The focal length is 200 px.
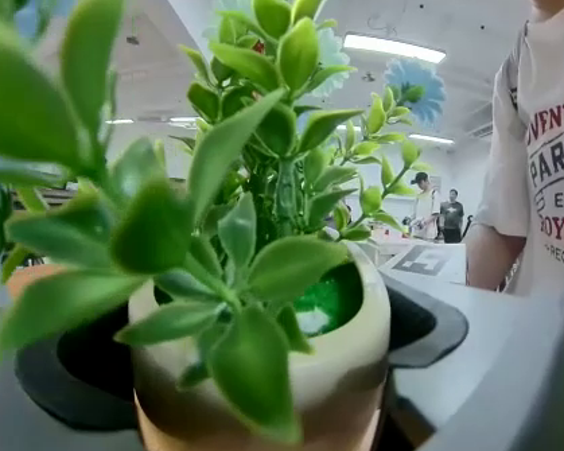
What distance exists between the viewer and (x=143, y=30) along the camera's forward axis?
1594mm

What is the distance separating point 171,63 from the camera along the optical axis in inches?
95.33

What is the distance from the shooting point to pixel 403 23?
1.31m

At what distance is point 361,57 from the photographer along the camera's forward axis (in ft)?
6.38

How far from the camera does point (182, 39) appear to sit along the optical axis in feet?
3.00

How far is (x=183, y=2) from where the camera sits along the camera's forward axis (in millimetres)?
698

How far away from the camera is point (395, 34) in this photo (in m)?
1.47

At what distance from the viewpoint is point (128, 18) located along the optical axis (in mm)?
1334

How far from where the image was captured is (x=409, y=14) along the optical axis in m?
1.18

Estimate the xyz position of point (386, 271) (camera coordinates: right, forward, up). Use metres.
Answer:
(0.106, 0.203, -0.049)
